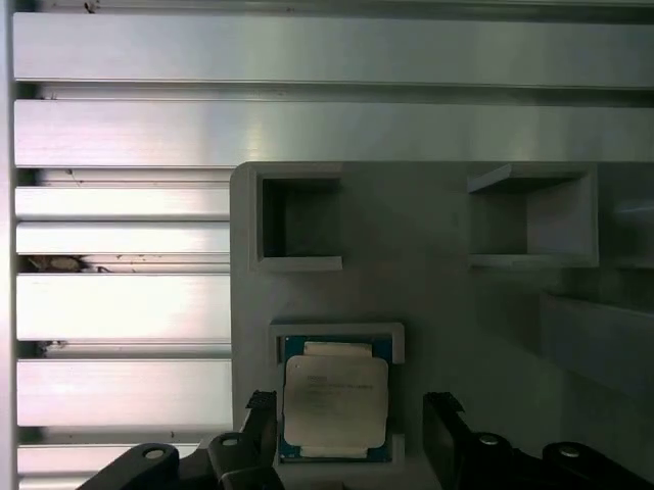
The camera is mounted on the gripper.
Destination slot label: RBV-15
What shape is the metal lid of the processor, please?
It is roughly square with rounded corners.

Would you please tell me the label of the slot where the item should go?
RBV-15

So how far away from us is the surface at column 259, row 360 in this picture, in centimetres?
18.1 cm.

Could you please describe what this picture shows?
A black gripper is positioned over a computer processor sitting in a grey fixture, which rests on a slotted metal surface.

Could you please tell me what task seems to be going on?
Picking up or placing a CPU

